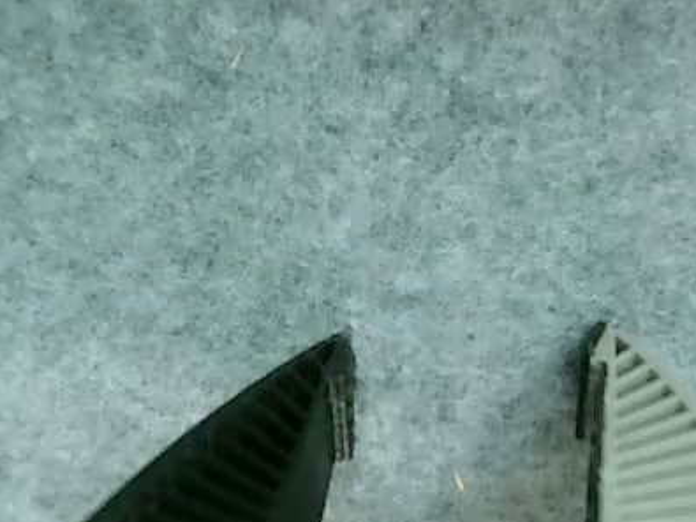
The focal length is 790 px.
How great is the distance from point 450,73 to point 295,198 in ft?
0.119

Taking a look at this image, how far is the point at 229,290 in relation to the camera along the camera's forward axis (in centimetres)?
15.3

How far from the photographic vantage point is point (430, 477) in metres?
0.161

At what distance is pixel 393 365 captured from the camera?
155mm

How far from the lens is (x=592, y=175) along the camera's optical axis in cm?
14.2

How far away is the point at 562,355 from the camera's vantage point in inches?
5.97

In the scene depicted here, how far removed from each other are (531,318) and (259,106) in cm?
6.4

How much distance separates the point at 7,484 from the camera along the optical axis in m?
0.166

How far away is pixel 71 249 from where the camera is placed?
0.153 metres

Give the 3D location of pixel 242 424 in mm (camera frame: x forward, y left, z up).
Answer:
(111, 14, -22)

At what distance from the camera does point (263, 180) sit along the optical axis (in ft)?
0.483

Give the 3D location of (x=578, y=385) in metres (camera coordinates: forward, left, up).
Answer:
(0.150, -0.044, -0.024)

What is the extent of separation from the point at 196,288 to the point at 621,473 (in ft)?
0.288

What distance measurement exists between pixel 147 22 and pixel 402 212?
0.057 m

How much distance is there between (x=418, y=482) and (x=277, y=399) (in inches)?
2.14

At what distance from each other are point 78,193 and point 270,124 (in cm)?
3.8

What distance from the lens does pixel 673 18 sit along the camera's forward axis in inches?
5.28

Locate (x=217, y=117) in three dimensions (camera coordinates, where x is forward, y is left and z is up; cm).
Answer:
(14.5, 2.4, 2.6)
